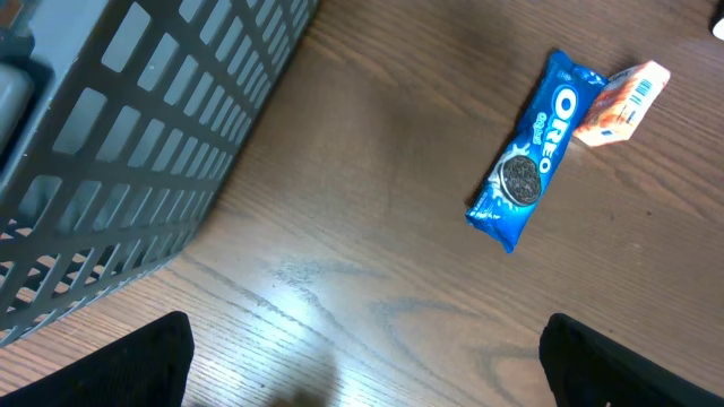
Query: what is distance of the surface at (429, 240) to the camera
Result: 36.7 cm.
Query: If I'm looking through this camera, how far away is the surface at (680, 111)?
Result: 38.4 cm.
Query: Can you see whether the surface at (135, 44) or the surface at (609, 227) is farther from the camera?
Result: The surface at (609, 227).
